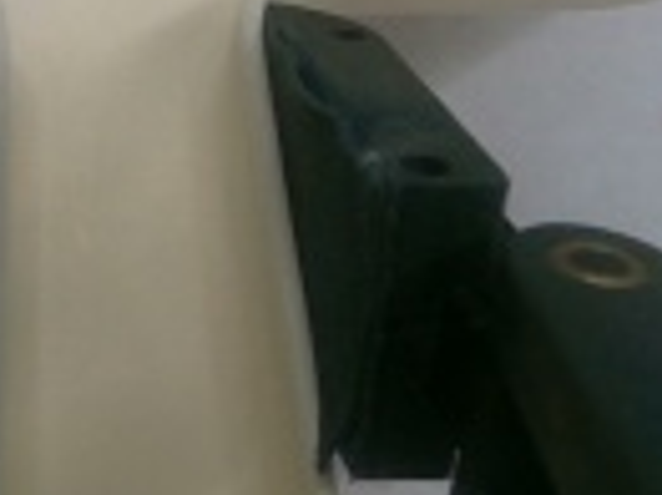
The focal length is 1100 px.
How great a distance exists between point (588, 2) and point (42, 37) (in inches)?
2.24

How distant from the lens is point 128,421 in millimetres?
98

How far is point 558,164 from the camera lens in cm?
18.2

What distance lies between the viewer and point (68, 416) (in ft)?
0.319

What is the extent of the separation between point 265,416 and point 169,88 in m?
0.035

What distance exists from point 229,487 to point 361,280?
28 millimetres

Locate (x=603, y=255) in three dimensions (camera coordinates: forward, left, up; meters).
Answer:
(0.080, -0.017, 0.000)

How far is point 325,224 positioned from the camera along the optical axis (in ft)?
0.283

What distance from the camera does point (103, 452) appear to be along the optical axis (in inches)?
3.80

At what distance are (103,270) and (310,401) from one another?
0.076 ft

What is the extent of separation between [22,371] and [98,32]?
0.037 m

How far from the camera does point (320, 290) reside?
0.088m

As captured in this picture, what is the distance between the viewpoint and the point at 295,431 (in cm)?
9.8

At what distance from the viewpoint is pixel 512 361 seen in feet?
0.246

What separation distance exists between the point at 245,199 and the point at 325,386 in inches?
0.95

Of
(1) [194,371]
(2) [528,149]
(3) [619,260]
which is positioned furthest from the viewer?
(2) [528,149]

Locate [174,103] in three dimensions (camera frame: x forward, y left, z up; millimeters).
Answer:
(111, 16, 15)

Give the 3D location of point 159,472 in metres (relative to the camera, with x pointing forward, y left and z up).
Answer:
(0.097, 0.015, -0.020)

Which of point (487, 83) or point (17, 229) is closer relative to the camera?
point (17, 229)

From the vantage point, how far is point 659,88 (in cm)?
18.9

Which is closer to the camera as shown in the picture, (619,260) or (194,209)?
(619,260)

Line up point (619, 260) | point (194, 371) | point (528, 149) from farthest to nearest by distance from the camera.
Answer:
point (528, 149) → point (194, 371) → point (619, 260)
